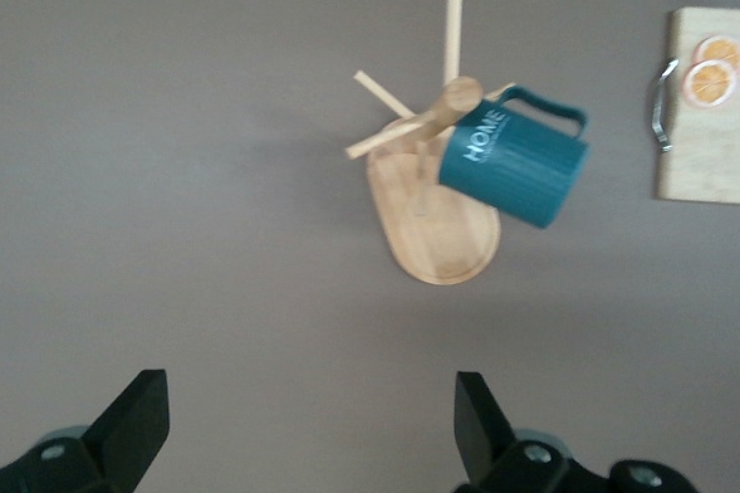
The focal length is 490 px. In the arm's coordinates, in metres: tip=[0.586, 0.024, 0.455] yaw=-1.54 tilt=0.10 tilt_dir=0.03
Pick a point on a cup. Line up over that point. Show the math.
Cup: pixel (506, 160)
Spot straight below the gripper: (335, 269)
Error right in the image ≈ 0.138 m
Error up in the image ≈ 0.105 m
Image right, in the arm's axes = (cos(yaw), sin(yaw)) = (cos(-1.54), sin(-1.54)) = (0.031, -1.000)
Image up, in the arm's axes = (-sin(yaw), cos(yaw)) = (1.000, 0.031)
Move = error right × image right + error up × image up = 0.138 × (0.031, -1.000) + 0.105 × (1.000, 0.031) = (0.109, -0.135) m
Goal = tip + move = (0.586, 0.024) + (0.109, -0.135) = (0.695, -0.111) m
Length of the move = √(0.109² + (-0.135)²) = 0.174 m
Lined up to begin with (within 0.02 m)? 0.174 ≥ 0.02, so no
